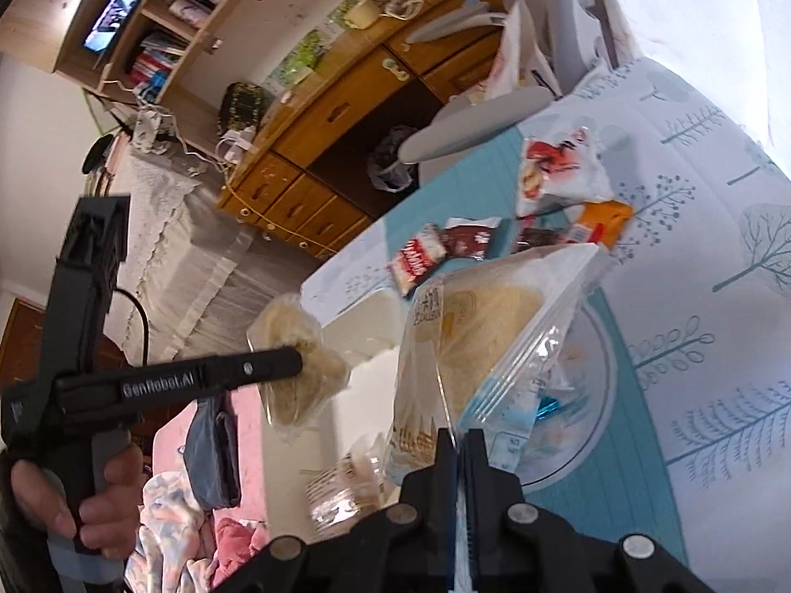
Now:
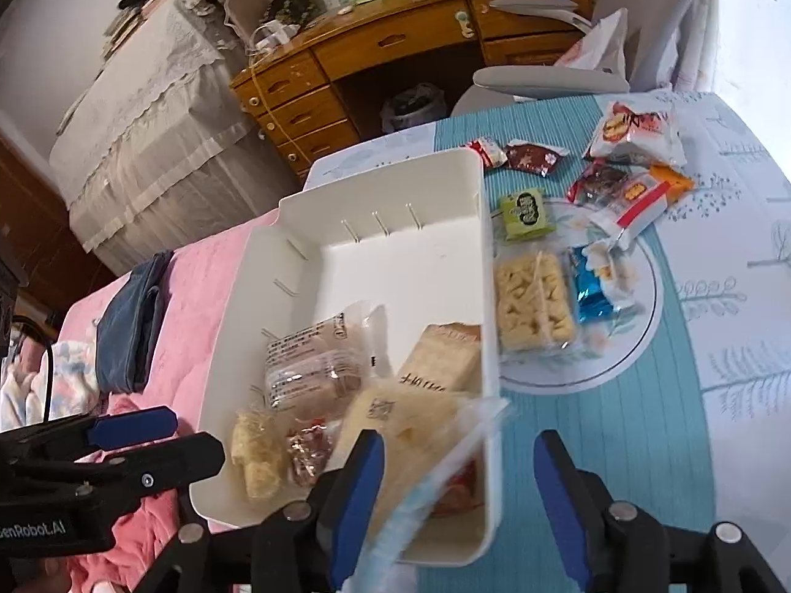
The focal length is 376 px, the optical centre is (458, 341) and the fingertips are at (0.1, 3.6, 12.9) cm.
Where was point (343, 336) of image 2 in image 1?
[353, 474]
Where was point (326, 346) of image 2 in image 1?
[343, 484]
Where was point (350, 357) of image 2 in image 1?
[362, 490]
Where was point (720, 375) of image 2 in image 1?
[687, 441]
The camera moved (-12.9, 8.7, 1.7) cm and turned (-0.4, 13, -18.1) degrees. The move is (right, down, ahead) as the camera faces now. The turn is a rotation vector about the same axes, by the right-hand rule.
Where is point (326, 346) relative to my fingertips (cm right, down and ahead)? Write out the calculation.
In image 1: (343, 484)
Lens distortion: too large to triangulate
Depth by eye ≈ 30.7 cm
Right of the camera ≈ -11.2 cm
Down from the camera ≈ 0.4 cm
Offset = (right, down, depth) - fingertips = (-11.2, 0.4, 30.7) - (0.1, 3.6, 12.9) = (-11.3, -3.2, 17.8) cm
Would the fingertips close on that exact spot? no
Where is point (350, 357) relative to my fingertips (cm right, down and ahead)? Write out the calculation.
In image 1: (362, 490)
Lens distortion: too large to triangulate
Depth by eye ≈ 30.7 cm
Right of the camera ≈ -9.1 cm
Down from the camera ≈ 1.3 cm
Offset = (right, down, depth) - fingertips = (-9.1, 1.3, 30.7) - (0.1, 3.6, 12.9) = (-9.2, -2.3, 17.8) cm
Would the fingertips close on that exact spot? no
